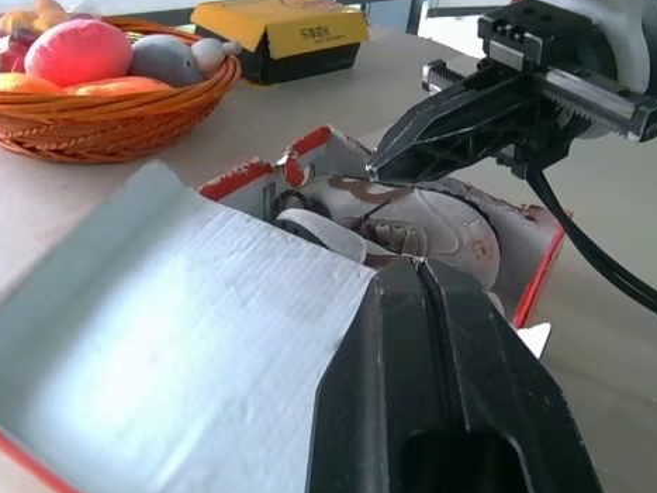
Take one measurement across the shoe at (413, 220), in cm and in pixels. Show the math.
True span ≈ 12.9 cm
Opposite edges: (313, 180), (499, 255)
Span in pixels = √((499 - 313)² + (255 - 180)²) = 201 px
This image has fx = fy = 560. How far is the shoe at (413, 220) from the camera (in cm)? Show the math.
Depth = focal length × true span / span in pixels = 560 × 12.9 / 201 = 35.9 cm
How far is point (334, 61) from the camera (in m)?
0.738
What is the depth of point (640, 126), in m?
0.183
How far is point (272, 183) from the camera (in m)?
0.351
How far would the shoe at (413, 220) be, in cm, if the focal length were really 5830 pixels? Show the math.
Depth = focal length × true span / span in pixels = 5830 × 12.9 / 201 = 374.2 cm
